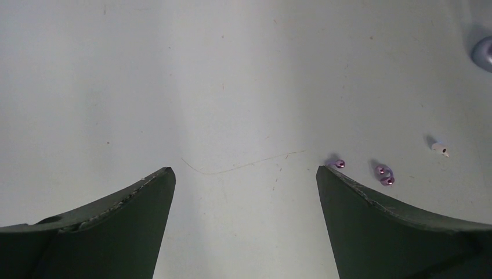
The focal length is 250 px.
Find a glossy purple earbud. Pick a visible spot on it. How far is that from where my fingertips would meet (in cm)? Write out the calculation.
Where the fingertips would meet: at (244, 171), depth: about 14.9 cm
Glossy purple earbud: at (386, 181), depth: about 35.2 cm
Ahead = object depth - fingertip depth = 35.2 - 14.9 = 20.3 cm
Right of the fingertips: about 19.9 cm
Down from the fingertips: about 4.0 cm
Straight-line distance = sqrt(ahead^2 + right^2 + down^2) = sqrt(20.3^2 + 19.9^2 + 4.0^2) = 28.7 cm
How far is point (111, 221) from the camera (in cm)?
8.2
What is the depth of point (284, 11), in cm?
34.5
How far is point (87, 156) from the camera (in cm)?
30.7
